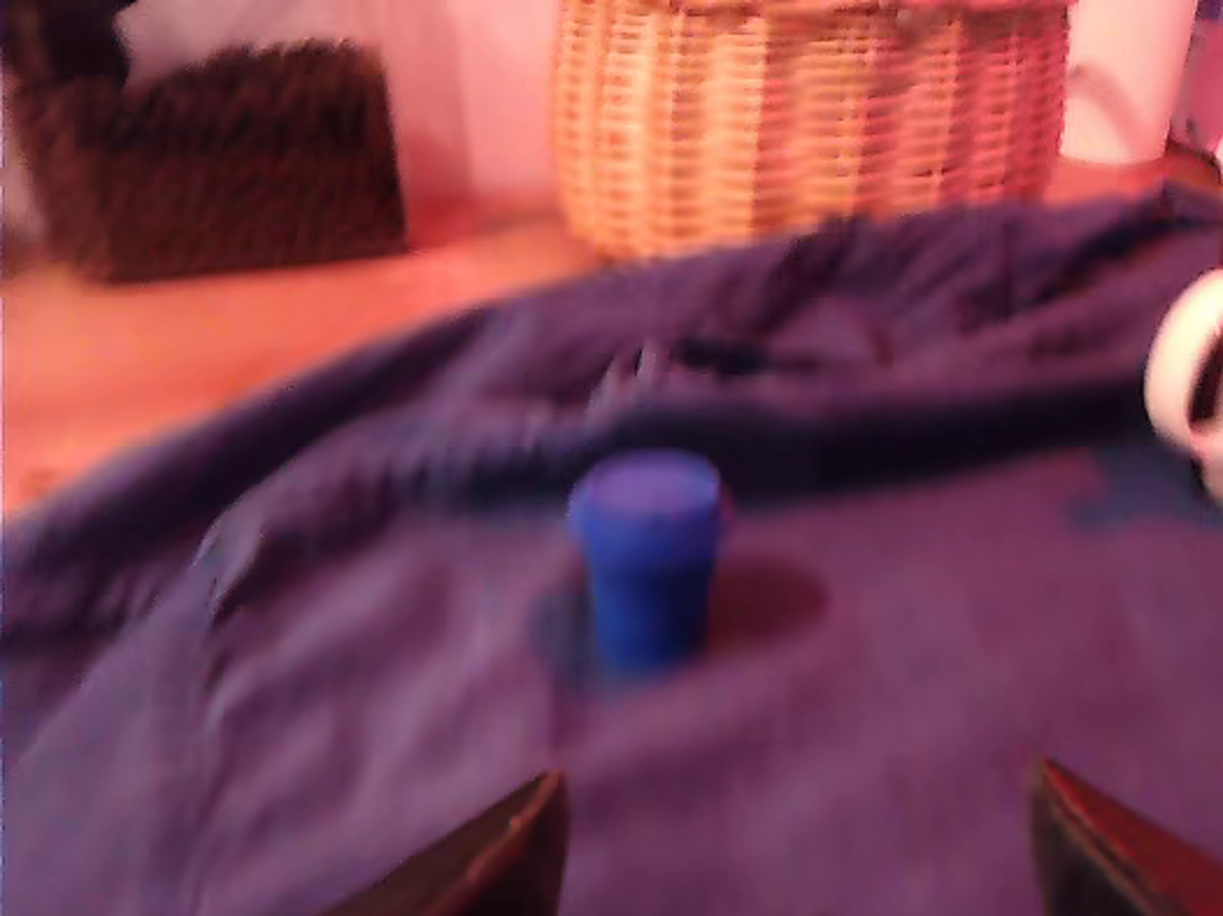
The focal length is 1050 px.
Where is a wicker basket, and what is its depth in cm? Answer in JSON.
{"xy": [714, 122], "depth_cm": 38.9}
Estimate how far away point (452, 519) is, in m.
0.273
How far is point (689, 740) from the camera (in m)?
0.215
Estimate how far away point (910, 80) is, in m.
0.386
